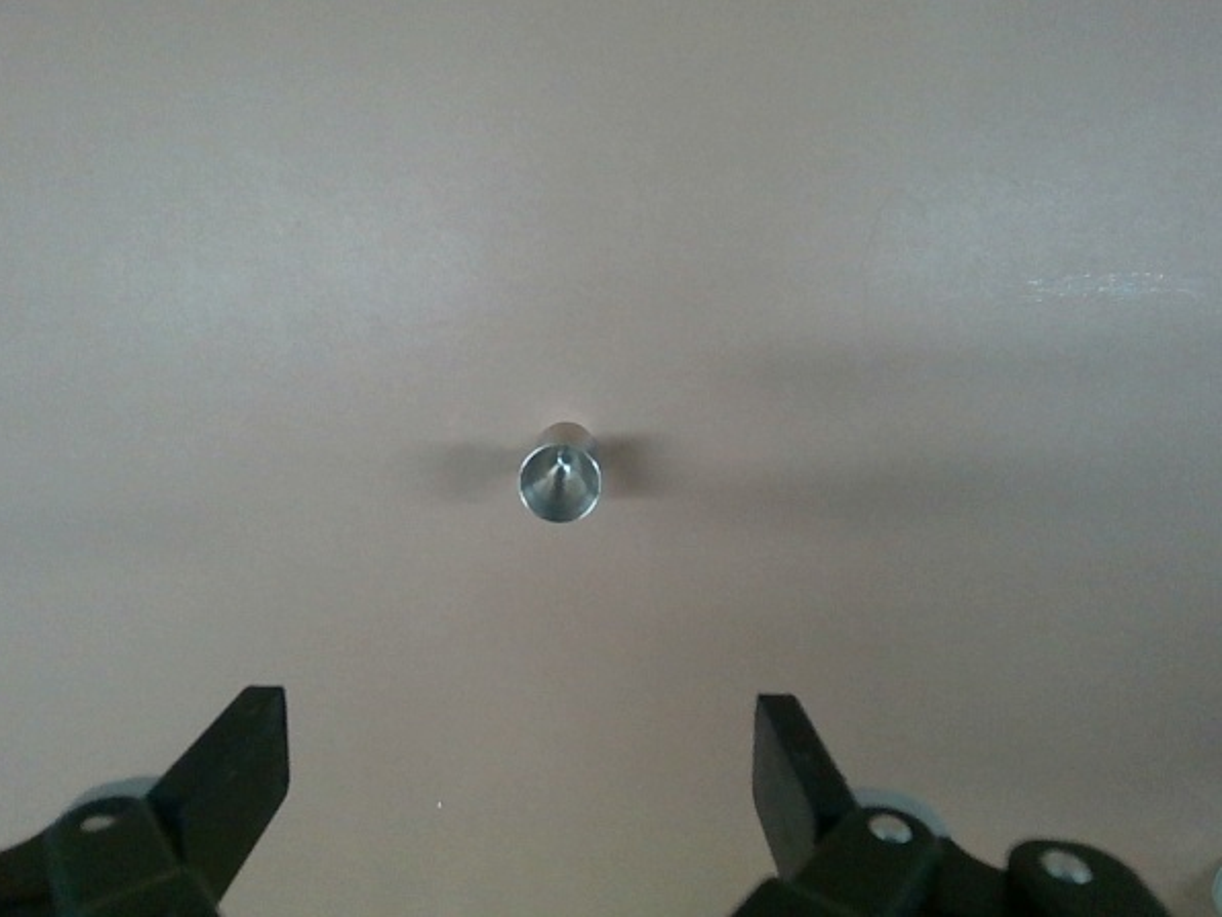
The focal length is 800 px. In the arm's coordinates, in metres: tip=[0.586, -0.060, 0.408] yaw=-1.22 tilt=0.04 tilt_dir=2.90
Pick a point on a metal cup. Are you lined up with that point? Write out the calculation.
Metal cup: pixel (558, 474)
Going straight down, the gripper lands at: (567, 474)
Error right in the image: about -0.005 m
Error up in the image: about 0.000 m
Image right, in the arm's axes = (cos(yaw), sin(yaw)) = (cos(-1.22), sin(-1.22)) = (0.344, -0.939)
Image up, in the arm's axes = (-sin(yaw), cos(yaw)) = (0.939, 0.344)
Move = error right * image right + error up * image up = -0.005 * (0.344, -0.939) + 0.000 * (0.939, 0.344) = (-0.002, 0.005) m
Goal = tip + move = (0.586, -0.060) + (-0.002, 0.005) = (0.584, -0.055) m
Distance to move = sqrt((-0.002)^2 + 0.005^2) = 0.005 m
Lined up (within 0.02 m)? 0.005 < 0.02, so yes
